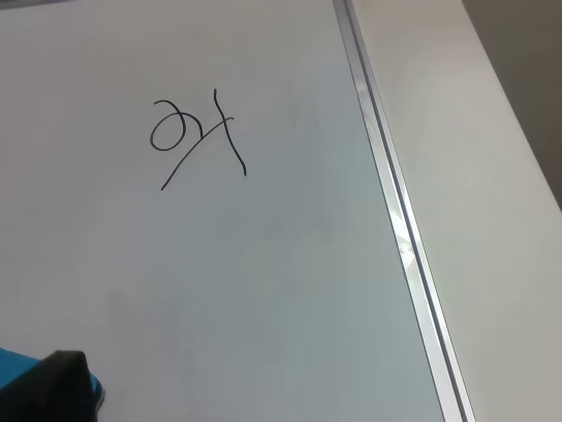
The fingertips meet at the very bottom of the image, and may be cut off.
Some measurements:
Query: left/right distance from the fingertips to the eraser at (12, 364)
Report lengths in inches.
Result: 7.9 in to the left
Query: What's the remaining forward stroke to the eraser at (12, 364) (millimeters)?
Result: 255 mm
